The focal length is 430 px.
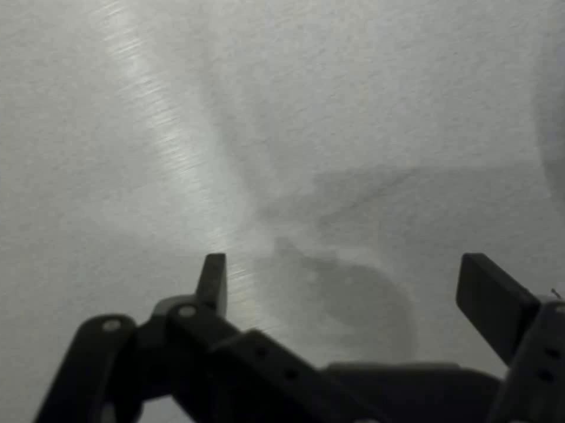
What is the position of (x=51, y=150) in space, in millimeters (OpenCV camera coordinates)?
(-132, -35, 239)

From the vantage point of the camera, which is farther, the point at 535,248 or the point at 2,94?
the point at 535,248

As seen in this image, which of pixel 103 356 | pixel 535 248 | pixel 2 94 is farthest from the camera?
pixel 535 248

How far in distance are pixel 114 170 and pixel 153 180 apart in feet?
0.076

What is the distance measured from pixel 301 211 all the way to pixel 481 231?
0.345 feet

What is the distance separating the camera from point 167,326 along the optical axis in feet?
0.361

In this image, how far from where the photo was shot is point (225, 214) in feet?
0.825

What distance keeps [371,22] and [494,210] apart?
0.126 meters

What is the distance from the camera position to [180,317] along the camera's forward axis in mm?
111

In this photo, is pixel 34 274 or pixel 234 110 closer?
pixel 234 110

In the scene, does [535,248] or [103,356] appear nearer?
[103,356]

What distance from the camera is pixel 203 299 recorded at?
12.3 cm

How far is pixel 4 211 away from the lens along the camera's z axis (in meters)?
0.250

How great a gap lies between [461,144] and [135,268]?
0.665 feet

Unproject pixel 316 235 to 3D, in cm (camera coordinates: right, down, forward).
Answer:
(2.0, 1.4, 25.7)

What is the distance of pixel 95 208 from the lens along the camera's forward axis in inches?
9.84

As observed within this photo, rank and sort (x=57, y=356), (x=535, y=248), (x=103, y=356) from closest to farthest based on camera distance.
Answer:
1. (x=103, y=356)
2. (x=535, y=248)
3. (x=57, y=356)

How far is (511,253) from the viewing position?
26.2 cm

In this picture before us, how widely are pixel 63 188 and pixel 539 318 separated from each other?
237mm

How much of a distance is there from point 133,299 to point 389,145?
18.1 centimetres

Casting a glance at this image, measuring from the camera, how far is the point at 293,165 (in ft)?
0.796

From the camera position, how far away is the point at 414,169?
9.63 inches

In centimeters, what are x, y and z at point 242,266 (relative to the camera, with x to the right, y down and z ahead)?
(-2.4, 3.4, 26.2)
